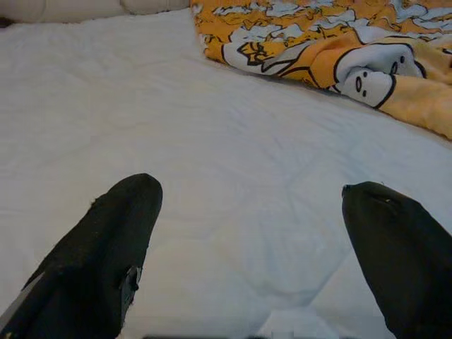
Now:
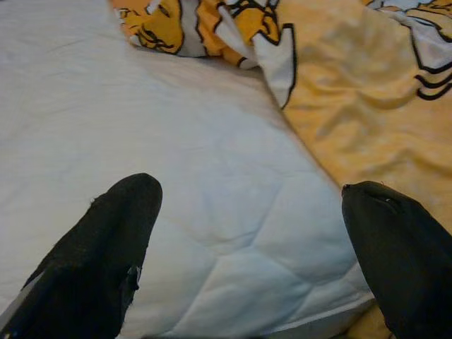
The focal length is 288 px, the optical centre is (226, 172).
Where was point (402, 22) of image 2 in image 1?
out of view
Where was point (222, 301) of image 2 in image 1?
out of view
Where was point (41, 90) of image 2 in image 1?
[125, 102]
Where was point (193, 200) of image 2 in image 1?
[254, 242]
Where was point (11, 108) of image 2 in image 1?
[98, 116]
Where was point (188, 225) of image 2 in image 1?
[244, 268]
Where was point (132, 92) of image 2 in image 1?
[206, 117]
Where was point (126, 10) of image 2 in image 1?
[211, 36]
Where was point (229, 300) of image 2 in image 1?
out of view
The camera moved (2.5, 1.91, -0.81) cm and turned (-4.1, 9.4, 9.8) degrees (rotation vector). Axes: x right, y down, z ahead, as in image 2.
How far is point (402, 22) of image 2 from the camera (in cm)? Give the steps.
In image 1: out of view, so can't triangulate
Depth by eye ≈ 36.4 cm
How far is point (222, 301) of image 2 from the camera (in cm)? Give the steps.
In image 1: out of view, so can't triangulate
Depth by eye ≈ 28.3 cm
